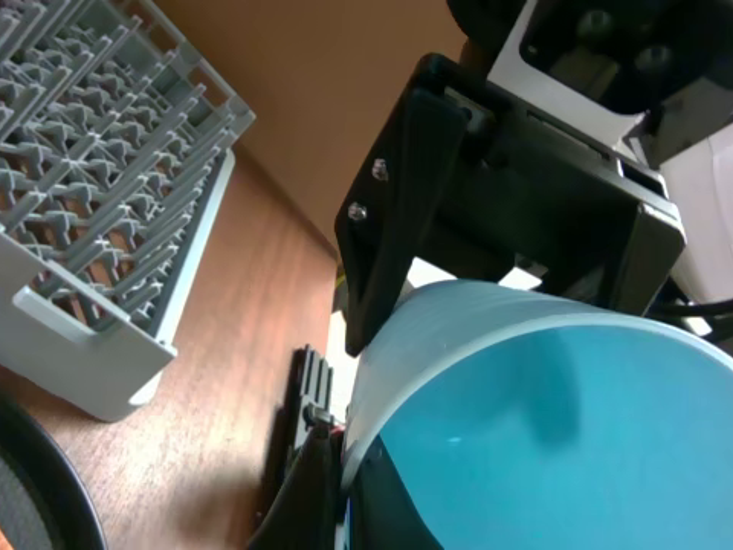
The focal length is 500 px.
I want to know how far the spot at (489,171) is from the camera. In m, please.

Its depth is about 0.17 metres.

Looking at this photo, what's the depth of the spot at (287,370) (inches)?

About 26 inches.

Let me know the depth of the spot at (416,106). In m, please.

Roughly 0.15 metres from the viewpoint.

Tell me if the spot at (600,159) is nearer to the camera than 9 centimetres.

nope

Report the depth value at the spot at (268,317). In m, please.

I'd estimate 0.68 metres.

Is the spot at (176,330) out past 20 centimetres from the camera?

yep

